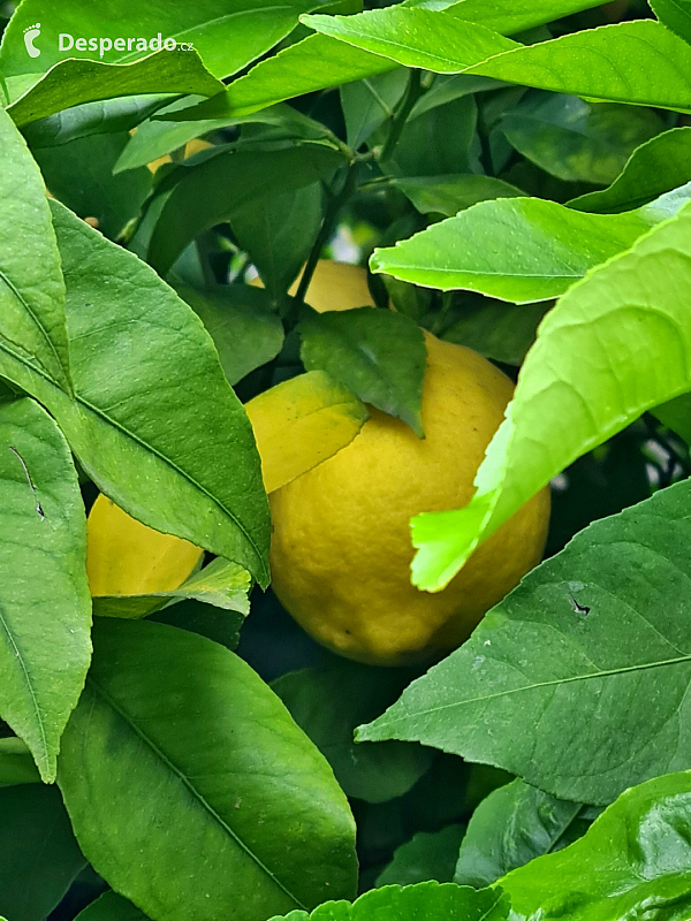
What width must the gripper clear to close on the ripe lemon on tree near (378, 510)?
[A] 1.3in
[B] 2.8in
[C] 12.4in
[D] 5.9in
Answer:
B
